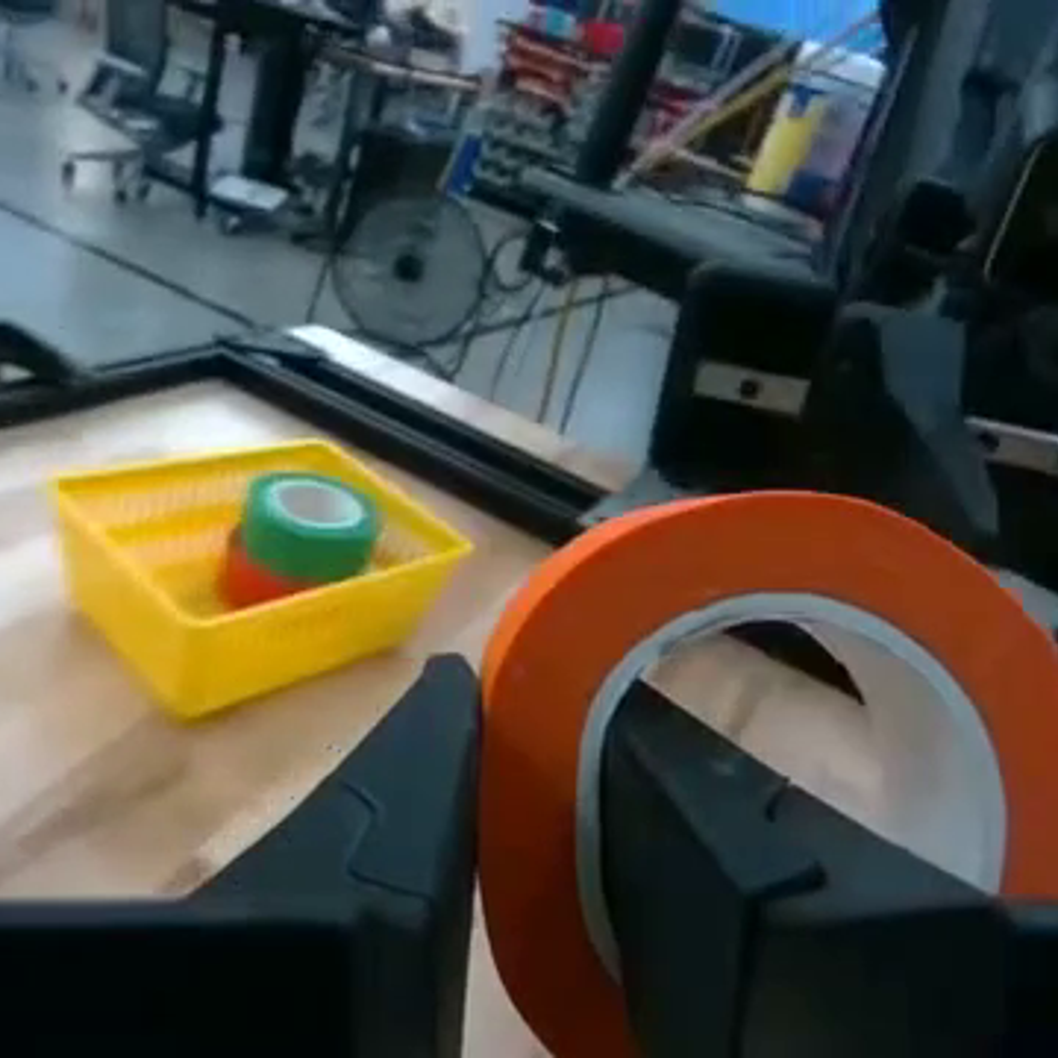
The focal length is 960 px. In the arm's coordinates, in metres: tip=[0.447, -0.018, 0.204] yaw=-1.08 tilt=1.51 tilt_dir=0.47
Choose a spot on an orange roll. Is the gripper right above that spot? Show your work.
Orange roll: pixel (530, 853)
Spot straight below the gripper: (531, 704)
Error right in the image ≈ -0.001 m
Error up in the image ≈ -0.021 m
Image right, in the arm's axes = (cos(yaw), sin(yaw)) = (cos(-1.08), sin(-1.08)) = (0.471, -0.882)
Image up, in the arm's axes = (-sin(yaw), cos(yaw)) = (0.882, 0.471)
Move = error right · image right + error up · image up = -0.001 · (0.471, -0.882) + (-0.021) · (0.882, 0.471) = (-0.019, -0.009) m
New position = tip + move = (0.447, -0.018) + (-0.019, -0.009) = (0.428, -0.027) m
Distance to move = √((-0.019)² + (-0.009)²) = 0.021 m
Lined up (within 0.02 m)? 0.021 ≥ 0.02, so no
